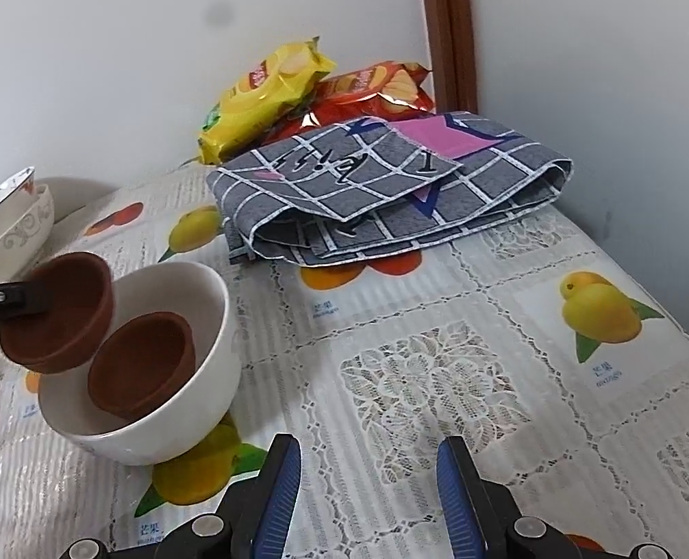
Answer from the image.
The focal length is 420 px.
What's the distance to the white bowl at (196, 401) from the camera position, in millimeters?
Somewhere near 170 millimeters.

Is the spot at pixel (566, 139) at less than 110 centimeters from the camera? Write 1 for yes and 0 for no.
1

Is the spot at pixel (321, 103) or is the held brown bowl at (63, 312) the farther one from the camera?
The spot at pixel (321, 103) is more distant.

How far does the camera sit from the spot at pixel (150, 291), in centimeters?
Close to 24.3 centimeters.

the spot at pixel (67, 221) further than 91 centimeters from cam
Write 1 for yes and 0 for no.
0

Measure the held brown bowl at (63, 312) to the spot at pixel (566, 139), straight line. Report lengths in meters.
Around 0.504 meters, point to point.

